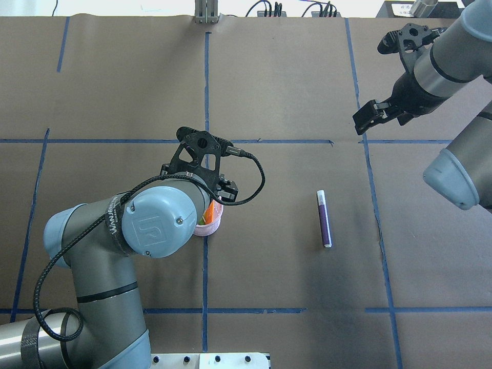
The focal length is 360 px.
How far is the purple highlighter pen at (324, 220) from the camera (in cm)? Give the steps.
Endpoints: (321, 191), (328, 248)
Physical size ≈ 13.5 cm
Size in the image = √((328 - 321)² + (248 - 191)²) = 57 px
Depth = focal length · physical size / size in the image = 360 · 13.5 / 57 = 85.3 cm
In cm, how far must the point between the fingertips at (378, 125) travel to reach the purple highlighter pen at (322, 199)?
21.3
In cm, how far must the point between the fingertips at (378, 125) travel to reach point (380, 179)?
20.2
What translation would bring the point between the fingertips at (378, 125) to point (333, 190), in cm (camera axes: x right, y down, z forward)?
-3.9, 13.0, 15.0
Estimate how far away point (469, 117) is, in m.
0.929
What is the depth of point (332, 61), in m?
0.987
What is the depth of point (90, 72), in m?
0.967
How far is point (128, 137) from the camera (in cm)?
89.9
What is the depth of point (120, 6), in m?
1.194
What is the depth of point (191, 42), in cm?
100.6
